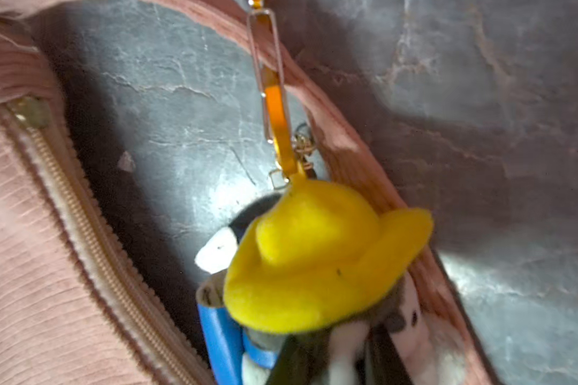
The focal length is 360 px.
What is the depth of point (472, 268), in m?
0.117
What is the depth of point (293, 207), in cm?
9.1
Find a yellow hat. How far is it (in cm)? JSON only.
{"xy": [323, 254], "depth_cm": 8.5}
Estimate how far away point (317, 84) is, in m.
0.117
